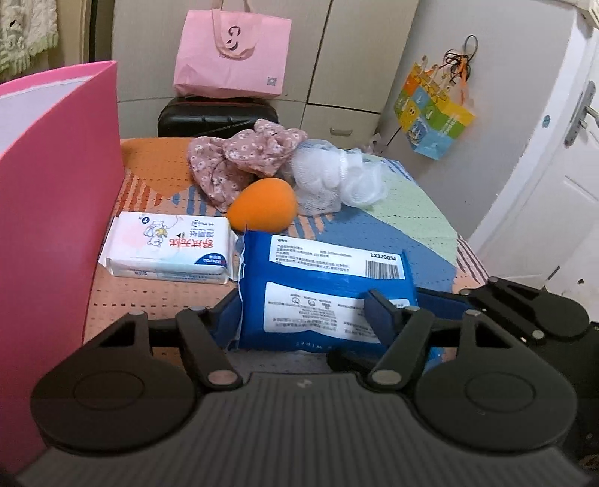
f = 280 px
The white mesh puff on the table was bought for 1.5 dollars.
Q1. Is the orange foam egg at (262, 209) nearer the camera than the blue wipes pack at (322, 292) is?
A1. no

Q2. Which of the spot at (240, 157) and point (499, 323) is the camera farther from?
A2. spot at (240, 157)

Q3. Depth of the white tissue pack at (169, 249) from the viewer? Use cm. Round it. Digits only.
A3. 15

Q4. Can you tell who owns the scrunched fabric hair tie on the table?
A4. No, I can't tell from the photo who owns it.

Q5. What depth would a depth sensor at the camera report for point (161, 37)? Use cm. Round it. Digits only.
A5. 62

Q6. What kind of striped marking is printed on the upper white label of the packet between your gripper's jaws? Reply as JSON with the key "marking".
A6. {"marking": "barcode"}

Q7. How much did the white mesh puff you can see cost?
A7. The white mesh puff cost 1.5 dollars.

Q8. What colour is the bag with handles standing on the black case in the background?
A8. The bag is pink.

